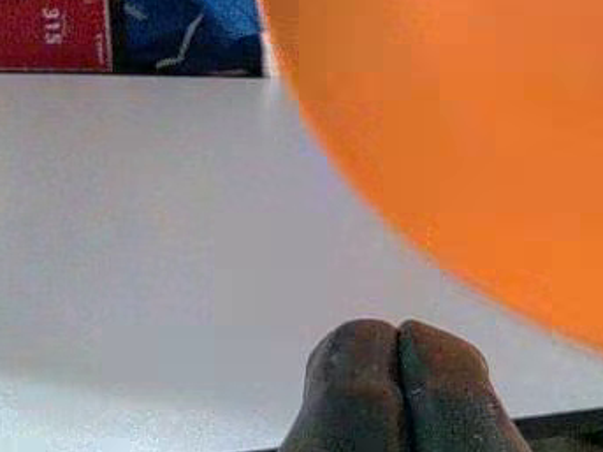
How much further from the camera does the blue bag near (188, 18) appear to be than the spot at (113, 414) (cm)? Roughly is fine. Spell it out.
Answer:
Sixty centimetres
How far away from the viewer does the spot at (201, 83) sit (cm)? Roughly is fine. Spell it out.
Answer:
Eighty-nine centimetres
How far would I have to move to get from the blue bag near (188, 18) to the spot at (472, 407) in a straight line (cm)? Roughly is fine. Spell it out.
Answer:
Ninety-one centimetres
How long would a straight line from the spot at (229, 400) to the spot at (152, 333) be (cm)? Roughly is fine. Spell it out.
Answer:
Seven centimetres
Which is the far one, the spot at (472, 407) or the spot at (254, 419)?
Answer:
The spot at (254, 419)
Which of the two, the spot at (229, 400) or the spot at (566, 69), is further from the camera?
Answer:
The spot at (229, 400)
